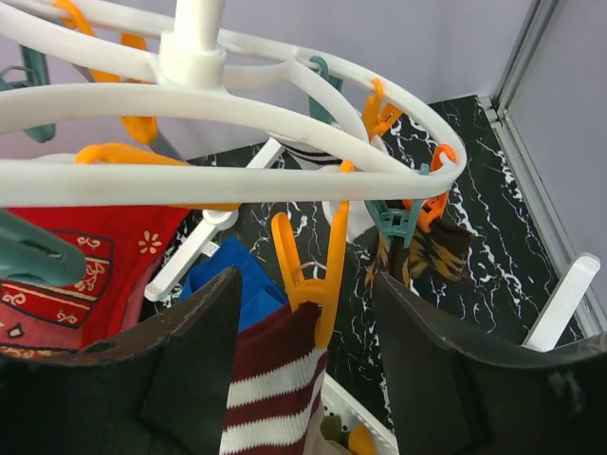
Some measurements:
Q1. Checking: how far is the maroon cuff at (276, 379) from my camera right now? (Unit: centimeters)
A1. 15.4 cm

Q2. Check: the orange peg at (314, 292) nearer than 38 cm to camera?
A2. yes

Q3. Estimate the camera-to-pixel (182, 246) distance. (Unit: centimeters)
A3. 63.5 cm

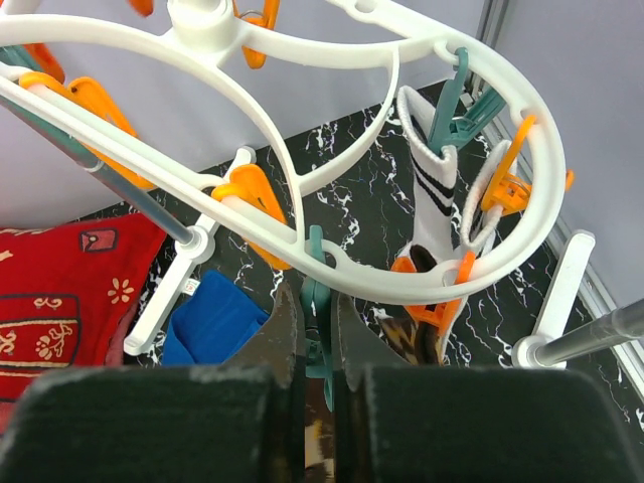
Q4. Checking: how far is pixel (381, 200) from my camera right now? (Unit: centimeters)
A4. 62.2 cm

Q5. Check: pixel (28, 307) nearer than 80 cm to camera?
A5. yes

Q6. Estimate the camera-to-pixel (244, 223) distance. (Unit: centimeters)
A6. 12.8 cm

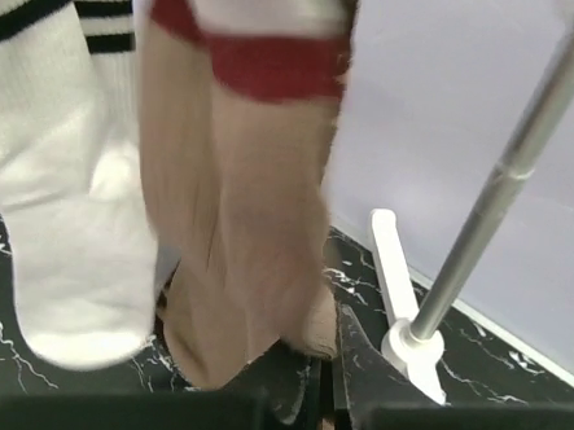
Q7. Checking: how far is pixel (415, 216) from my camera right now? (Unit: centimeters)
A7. 61.1 cm

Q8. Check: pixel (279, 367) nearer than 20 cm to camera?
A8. yes

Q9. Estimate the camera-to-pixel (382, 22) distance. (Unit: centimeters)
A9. 51.7 cm

